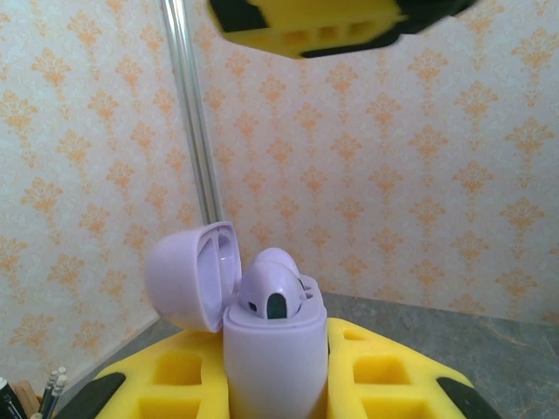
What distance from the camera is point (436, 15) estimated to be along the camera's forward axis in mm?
117

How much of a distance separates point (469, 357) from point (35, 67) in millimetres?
752

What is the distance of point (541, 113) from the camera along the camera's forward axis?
49.7 cm

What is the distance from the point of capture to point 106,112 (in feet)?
1.972

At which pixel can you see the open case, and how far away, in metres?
[275, 358], 0.058 metres

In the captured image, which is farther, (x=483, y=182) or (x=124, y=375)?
(x=483, y=182)

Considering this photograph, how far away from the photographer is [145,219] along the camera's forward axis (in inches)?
26.90

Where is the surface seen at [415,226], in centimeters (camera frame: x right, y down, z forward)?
(25.8, 3.0, 63.1)

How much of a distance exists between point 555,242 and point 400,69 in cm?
36.9

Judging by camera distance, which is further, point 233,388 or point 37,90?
point 37,90

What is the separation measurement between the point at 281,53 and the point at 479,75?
1.689ft

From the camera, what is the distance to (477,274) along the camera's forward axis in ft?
1.988

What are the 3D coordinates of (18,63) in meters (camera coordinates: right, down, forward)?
(-0.362, -0.208, 0.481)

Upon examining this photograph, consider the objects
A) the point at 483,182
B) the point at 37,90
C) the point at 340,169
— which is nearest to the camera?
the point at 37,90

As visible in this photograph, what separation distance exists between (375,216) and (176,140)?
17.69 inches

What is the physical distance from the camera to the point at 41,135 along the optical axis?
51.0cm

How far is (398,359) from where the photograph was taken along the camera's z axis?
67 mm

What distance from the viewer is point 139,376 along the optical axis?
6.1cm
